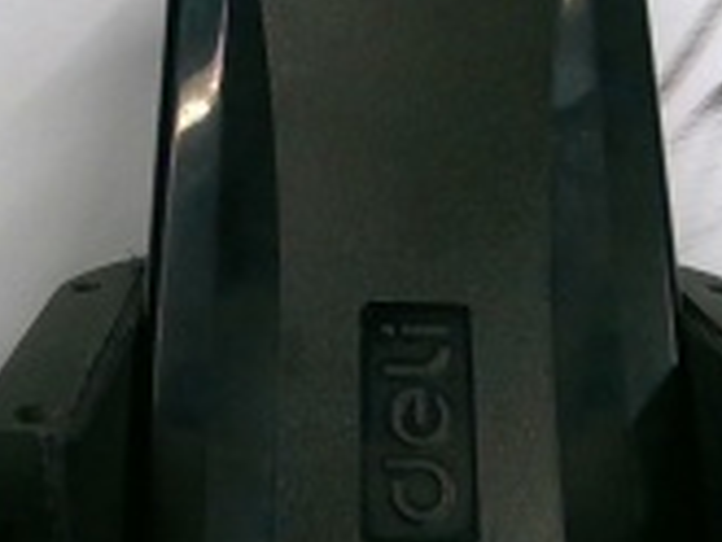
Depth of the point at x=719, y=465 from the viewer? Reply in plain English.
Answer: The point at x=719, y=465 sits about 76 millimetres away.
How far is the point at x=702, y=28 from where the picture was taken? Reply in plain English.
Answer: The depth is 134 millimetres.
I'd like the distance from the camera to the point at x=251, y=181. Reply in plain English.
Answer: Maybe 82 millimetres.
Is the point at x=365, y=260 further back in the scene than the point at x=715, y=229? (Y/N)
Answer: N
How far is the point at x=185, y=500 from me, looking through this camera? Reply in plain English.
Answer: Looks like 75 millimetres.
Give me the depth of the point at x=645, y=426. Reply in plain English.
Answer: 78 millimetres, roughly.
